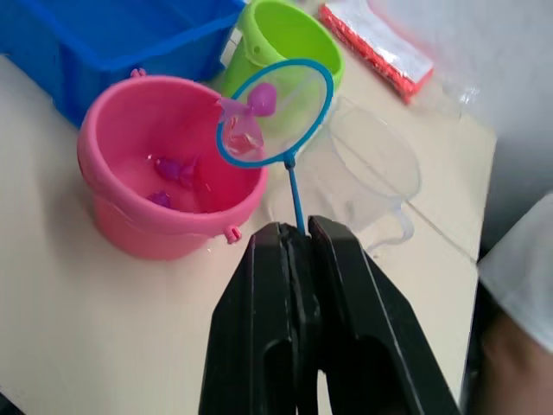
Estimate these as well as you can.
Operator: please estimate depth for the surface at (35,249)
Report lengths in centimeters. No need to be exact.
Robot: roughly 22 centimeters
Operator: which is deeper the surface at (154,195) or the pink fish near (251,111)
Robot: the surface at (154,195)
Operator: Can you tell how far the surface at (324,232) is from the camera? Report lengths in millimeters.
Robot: roughly 77 millimeters
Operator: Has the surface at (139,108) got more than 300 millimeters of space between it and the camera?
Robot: no
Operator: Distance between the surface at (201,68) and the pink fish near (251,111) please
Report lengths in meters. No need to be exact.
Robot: roughly 0.16 meters
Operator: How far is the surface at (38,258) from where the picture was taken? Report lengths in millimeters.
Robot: roughly 218 millimeters
